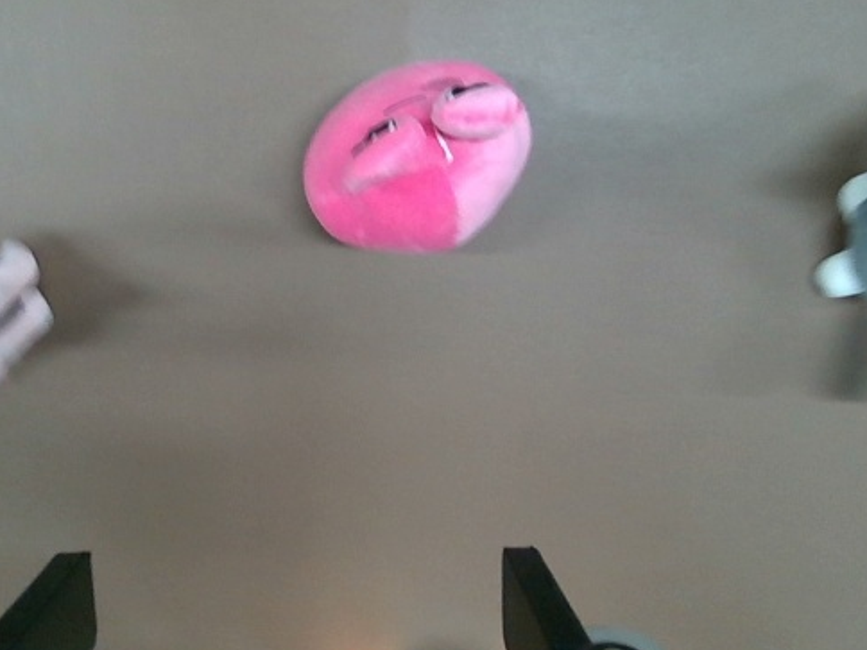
**Question:** the pink toy located at (414, 162), width
Measure in cm.
**Answer:** 18.1 cm

